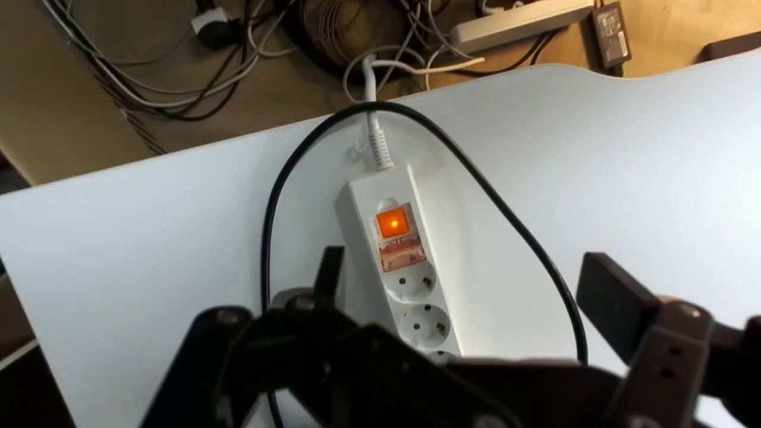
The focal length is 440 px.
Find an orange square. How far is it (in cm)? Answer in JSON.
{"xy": [392, 219], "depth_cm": 32.7}
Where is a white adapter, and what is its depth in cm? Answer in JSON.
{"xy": [395, 278], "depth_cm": 34.0}
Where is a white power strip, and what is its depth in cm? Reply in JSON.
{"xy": [513, 24], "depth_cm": 95.5}
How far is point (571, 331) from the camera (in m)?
0.386
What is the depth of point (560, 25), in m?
1.006
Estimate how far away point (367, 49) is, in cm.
101.6
